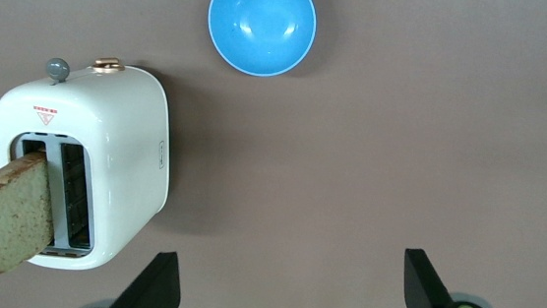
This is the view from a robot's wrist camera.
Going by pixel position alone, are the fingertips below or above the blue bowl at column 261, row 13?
In the image, the fingertips are below the blue bowl at column 261, row 13.

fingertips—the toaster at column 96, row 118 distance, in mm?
Roughly 337 mm.

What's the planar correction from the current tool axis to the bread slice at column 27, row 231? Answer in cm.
Go 30.4 cm to the left and 8.6 cm down.

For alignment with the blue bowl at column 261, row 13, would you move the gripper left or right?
Left, judging by the image.

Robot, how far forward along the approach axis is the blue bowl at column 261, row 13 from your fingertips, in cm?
It's 36.2 cm.

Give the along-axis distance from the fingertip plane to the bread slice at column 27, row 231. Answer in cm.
Approx. 23.6 cm.

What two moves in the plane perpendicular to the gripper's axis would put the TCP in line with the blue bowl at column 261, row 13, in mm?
The alignment correction needed for the blue bowl at column 261, row 13 in the gripper's own frame is 66 mm to the left and 165 mm up.

